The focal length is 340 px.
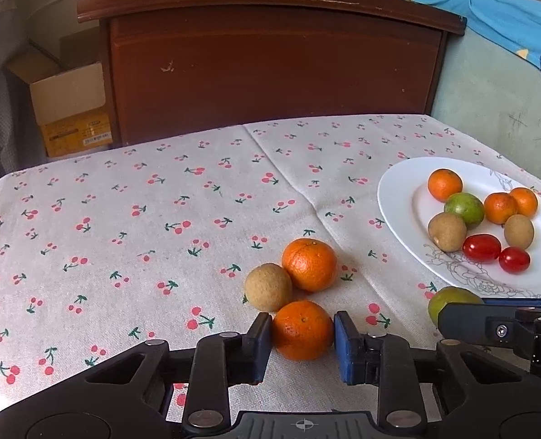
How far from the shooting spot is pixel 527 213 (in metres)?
0.242

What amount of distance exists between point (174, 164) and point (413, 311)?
234 mm

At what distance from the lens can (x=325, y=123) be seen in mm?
381

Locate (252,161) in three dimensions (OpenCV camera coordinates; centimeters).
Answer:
(-1.6, -5.3, 30.5)

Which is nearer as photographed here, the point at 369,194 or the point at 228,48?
the point at 369,194

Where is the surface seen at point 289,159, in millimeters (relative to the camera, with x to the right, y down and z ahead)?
(17, -55, 309)

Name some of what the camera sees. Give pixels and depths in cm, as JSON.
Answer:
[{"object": "cardboard box", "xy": [64, 106], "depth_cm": 41.3}, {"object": "brown longan", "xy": [268, 287], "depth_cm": 16.8}, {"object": "dark wooden cabinet", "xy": [273, 60], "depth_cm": 35.8}, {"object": "small orange", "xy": [302, 329], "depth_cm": 13.7}]

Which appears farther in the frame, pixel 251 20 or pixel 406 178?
pixel 251 20

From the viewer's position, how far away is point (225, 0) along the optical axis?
0.292 m

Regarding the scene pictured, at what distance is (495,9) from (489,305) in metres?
0.418

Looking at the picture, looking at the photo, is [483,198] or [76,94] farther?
[76,94]

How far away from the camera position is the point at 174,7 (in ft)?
0.948

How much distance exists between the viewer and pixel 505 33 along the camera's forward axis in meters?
0.302

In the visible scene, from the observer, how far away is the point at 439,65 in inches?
16.61

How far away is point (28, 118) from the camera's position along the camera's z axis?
0.414 meters

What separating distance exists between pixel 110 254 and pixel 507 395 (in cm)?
22.2

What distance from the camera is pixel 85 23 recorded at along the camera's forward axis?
0.563 metres

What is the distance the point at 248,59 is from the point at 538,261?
1.149ft
